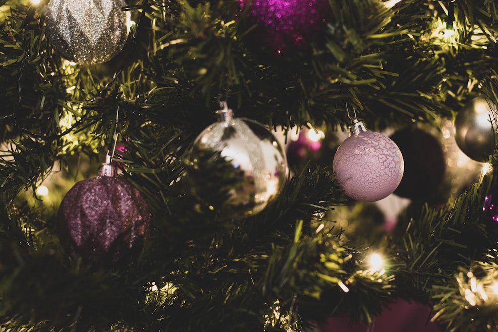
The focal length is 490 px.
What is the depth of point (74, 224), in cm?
37.9
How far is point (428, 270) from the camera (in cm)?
46.2
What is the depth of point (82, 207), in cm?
38.0
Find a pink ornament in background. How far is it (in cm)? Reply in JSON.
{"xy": [368, 164], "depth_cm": 42.9}
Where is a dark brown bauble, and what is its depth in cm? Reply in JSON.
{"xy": [103, 218], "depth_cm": 37.7}
